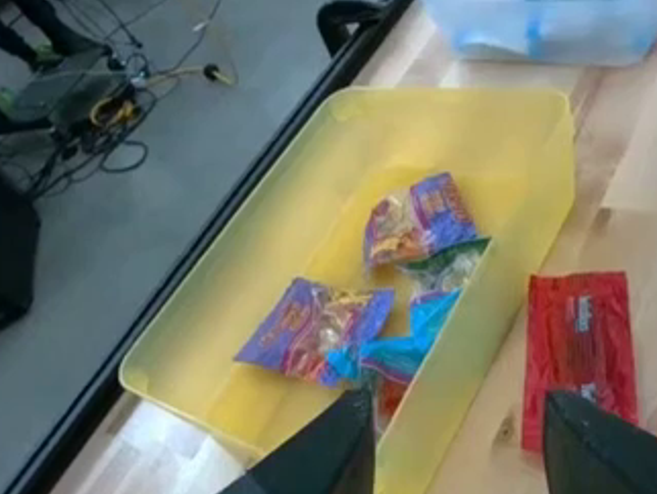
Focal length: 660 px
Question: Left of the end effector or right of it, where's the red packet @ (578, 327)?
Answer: right

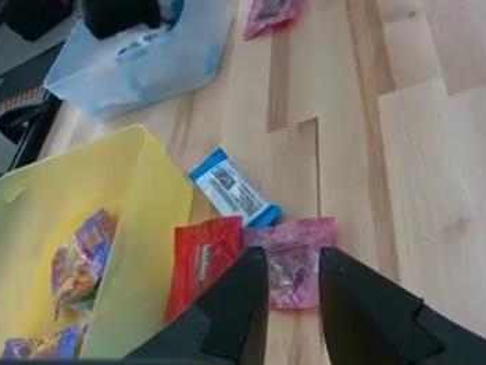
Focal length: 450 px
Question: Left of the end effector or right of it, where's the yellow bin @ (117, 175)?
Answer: left

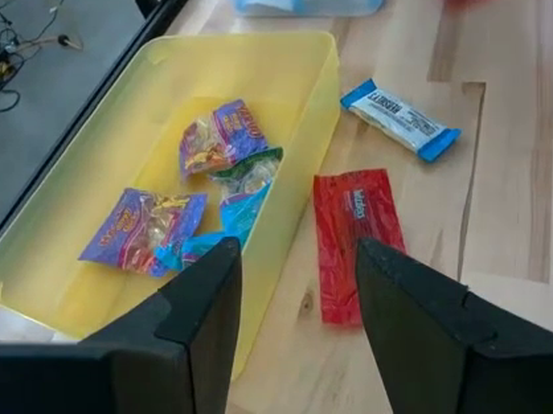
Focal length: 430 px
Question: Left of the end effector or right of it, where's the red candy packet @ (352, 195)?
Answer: right

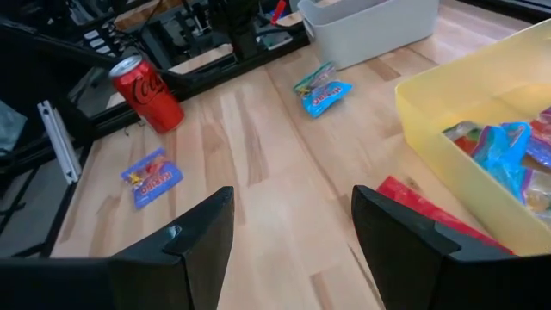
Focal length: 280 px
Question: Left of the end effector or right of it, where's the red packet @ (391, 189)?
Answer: right

